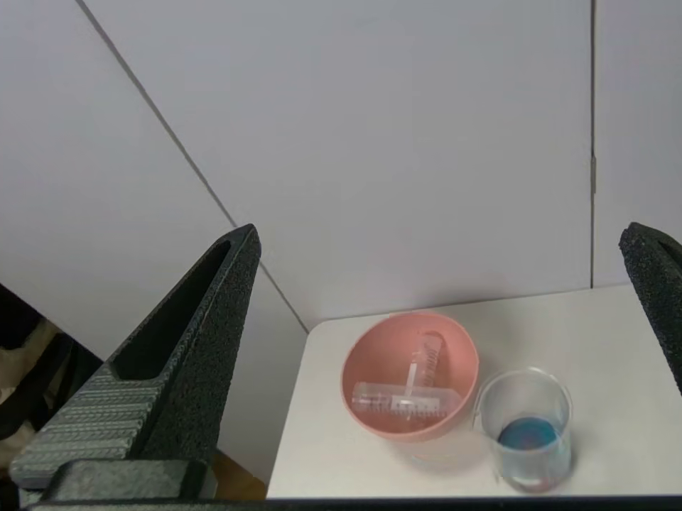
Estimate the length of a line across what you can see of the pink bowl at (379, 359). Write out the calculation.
Real size ~ 14.6 cm
Edges: (342, 377), (477, 377)
Size in pixels = 477 - 342 = 135 px
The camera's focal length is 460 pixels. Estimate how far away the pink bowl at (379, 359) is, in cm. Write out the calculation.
Depth = focal length * real size / size in pixels = 460 * 14.6 / 135 = 49.7 cm
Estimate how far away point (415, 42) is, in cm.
38.5
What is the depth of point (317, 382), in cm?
59.9
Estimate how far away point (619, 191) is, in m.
0.475
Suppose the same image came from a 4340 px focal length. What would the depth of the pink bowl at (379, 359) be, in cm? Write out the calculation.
Depth = focal length * real size / size in pixels = 4340 * 14.6 / 135 = 469.4 cm
